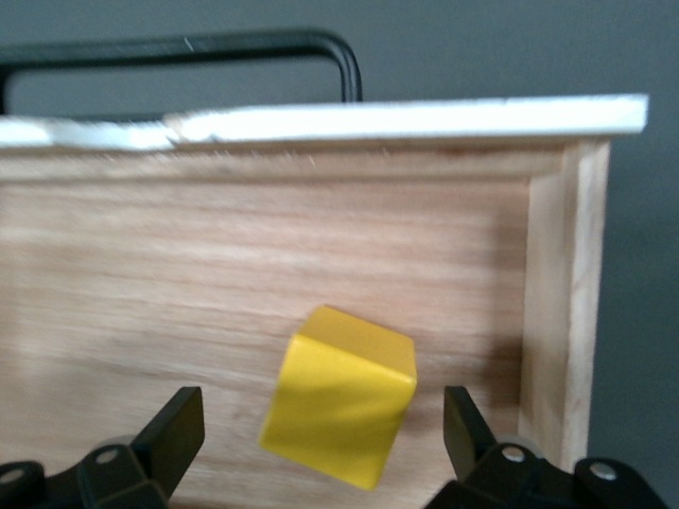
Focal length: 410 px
**Question:** I want to know how far the black bar handle is from the camera. (in centimeters) A rough figure will do.
**Answer:** Around 24cm

**Question:** the yellow block, width
(in centimeters) A rough figure will do.
**Answer:** Around 5cm

**Question:** Give the depth of the yellow block relative to the camera. (in centimeters) A rough figure will do.
**Answer:** Around 17cm

